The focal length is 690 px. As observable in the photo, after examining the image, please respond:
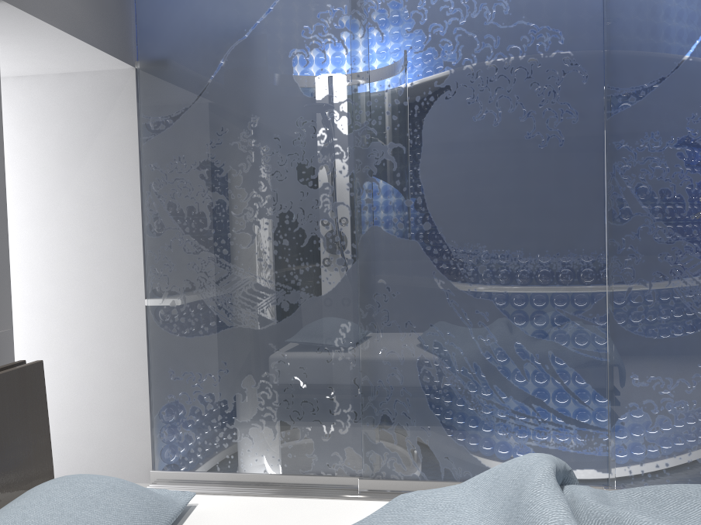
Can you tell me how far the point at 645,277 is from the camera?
112 inches

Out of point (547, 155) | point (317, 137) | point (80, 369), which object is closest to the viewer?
point (547, 155)

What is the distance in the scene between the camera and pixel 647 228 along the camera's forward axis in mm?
2835

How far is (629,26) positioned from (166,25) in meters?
2.05

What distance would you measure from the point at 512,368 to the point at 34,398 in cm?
188

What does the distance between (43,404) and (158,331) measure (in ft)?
3.71

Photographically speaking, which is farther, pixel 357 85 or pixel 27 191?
pixel 27 191

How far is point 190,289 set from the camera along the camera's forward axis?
325 centimetres

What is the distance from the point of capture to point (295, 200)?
3139mm

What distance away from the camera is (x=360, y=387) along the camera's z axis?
311 cm

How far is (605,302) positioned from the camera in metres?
2.90

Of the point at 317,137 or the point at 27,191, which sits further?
the point at 27,191

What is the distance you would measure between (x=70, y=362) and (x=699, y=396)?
288cm

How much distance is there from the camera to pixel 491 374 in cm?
300

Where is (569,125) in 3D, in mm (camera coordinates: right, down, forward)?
(927, -579, 2890)

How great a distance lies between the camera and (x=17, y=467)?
202cm

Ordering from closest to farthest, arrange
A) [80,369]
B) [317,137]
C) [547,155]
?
[547,155] < [317,137] < [80,369]

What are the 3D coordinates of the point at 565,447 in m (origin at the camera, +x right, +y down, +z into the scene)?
(0.93, 0.80, 2.96)

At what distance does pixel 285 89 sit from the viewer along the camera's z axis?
3.12m

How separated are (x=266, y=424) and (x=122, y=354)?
0.79m

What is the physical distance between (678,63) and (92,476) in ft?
8.61

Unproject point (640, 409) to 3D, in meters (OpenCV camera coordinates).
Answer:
(1.22, 0.62, 2.88)
